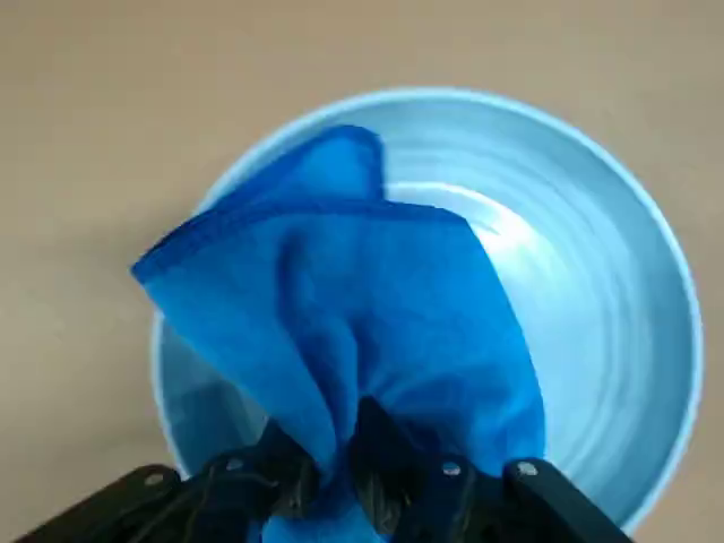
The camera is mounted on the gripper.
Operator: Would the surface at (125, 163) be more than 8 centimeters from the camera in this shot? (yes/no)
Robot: yes
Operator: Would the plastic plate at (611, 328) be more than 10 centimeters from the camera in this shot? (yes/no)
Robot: yes
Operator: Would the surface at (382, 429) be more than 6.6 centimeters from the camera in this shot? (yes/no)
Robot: yes
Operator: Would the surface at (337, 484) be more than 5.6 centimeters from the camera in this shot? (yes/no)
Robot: yes
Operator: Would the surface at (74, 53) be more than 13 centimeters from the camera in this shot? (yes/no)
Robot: yes
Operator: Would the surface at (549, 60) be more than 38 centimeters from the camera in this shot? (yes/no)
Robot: no
